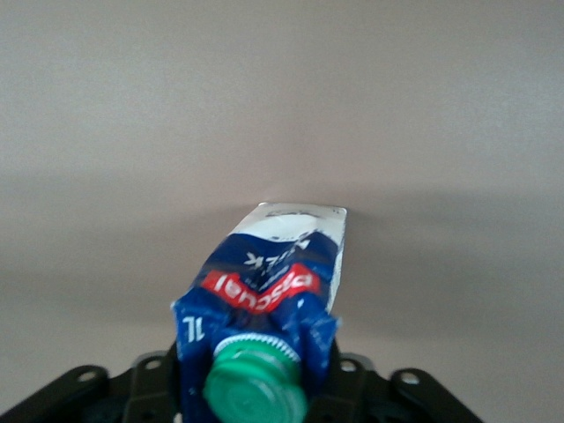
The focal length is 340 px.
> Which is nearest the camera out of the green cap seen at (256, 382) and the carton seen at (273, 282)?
green cap
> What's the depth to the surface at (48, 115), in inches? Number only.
11.3
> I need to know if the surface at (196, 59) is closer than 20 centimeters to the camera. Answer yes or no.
No.
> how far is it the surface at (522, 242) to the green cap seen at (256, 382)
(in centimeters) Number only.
29.0
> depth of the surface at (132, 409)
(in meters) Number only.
0.089
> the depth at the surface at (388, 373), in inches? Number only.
12.8
